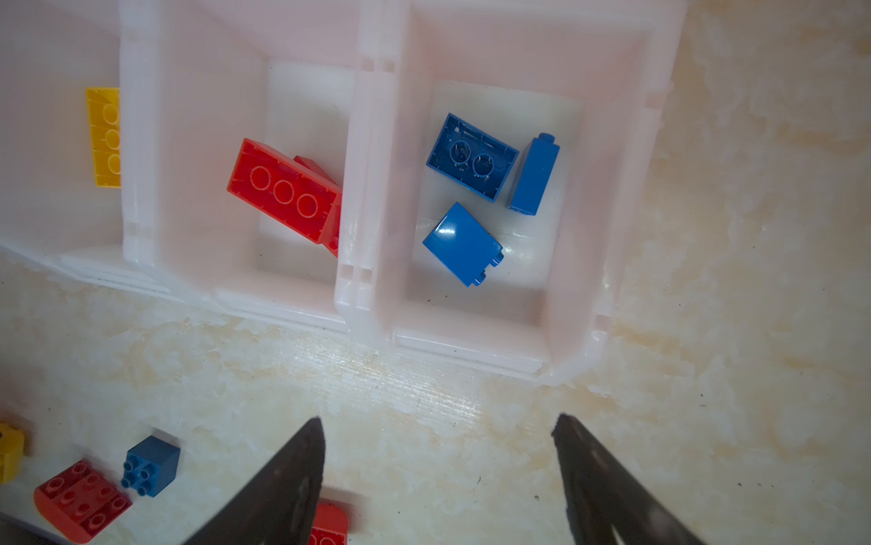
A mislabeled point sits on the yellow lego at (101, 95) although it was supposed to mark the blue lego at (470, 156). Is the mistake an offset to the right or left?
left
Which of right or left would make the claim 'the yellow lego at (101, 95) isn't on the gripper's ___' a lie, judging by the camera view?
left
Should an alarm that triggers when the blue brick at (540, 154) is right of the gripper in the camera view stay silent?
no
On a round trip from its current spot to the blue brick at (540, 154) and back, does the gripper's outbound leg head left in the camera view?
no
